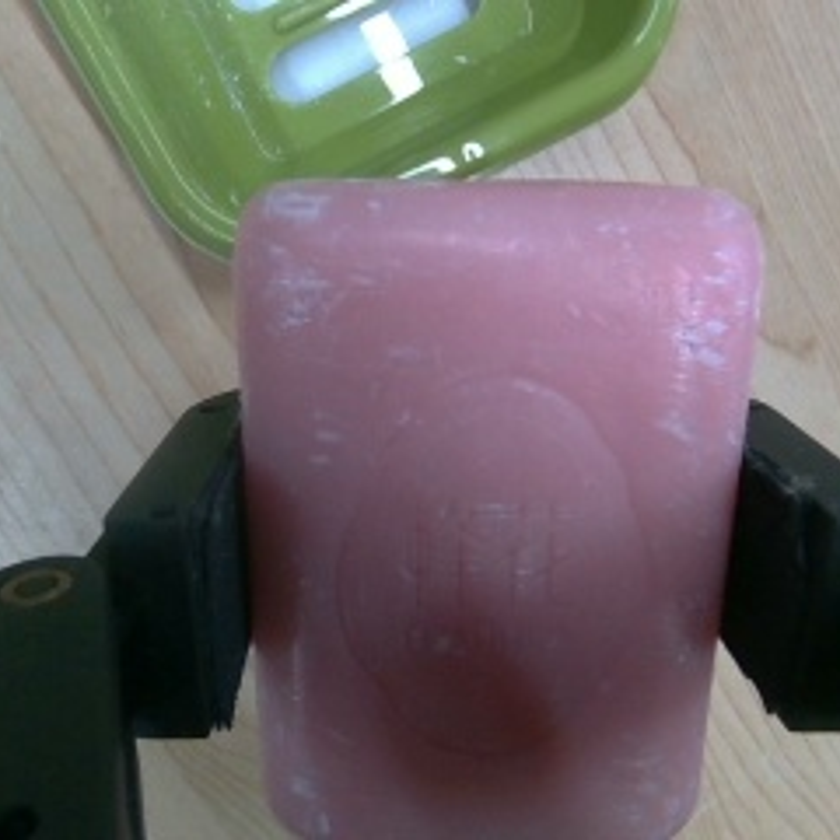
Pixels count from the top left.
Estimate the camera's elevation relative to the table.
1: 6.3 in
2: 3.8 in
1
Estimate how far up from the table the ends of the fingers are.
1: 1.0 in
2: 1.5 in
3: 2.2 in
3
